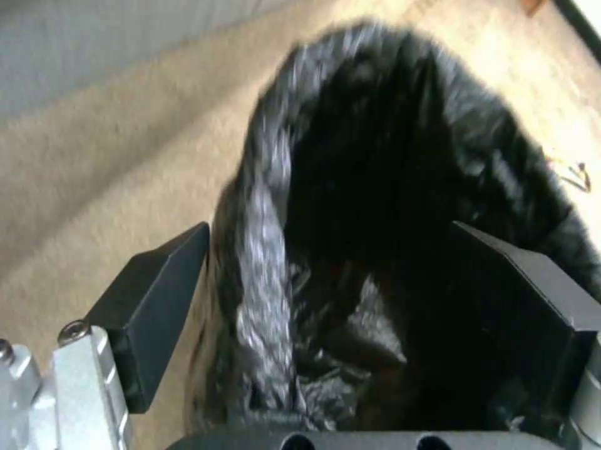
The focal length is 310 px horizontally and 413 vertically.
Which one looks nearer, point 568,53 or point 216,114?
point 216,114

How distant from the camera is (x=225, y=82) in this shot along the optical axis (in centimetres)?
47.0

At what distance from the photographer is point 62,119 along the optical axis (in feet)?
1.158

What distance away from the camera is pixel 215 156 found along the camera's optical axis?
1.393ft

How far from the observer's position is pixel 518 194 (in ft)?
0.714

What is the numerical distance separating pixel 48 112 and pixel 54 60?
5.0 centimetres

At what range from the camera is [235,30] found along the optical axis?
1.659 feet

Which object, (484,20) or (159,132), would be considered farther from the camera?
(484,20)

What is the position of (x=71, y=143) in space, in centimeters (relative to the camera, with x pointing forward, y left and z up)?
(34.9, 26.6, 7.3)

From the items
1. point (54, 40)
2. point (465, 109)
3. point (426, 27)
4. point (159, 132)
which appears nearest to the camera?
point (465, 109)

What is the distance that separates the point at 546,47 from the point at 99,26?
4.771 feet

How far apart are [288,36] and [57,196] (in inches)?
16.15

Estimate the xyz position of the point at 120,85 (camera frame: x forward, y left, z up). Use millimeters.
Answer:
(394, 236, 138)

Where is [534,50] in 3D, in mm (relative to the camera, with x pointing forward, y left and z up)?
(1094, -833, 477)

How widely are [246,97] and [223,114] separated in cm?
4.9

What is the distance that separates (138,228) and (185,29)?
226 mm

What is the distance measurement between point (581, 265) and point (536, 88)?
105.3 cm

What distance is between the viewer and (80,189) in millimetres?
340

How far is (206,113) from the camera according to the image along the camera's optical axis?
43.9 centimetres

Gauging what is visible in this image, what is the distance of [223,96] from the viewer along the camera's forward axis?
0.461m

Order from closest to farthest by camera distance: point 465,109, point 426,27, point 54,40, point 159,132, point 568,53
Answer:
point 465,109, point 54,40, point 159,132, point 426,27, point 568,53

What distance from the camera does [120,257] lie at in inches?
13.20

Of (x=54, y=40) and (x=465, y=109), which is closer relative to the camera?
(x=465, y=109)
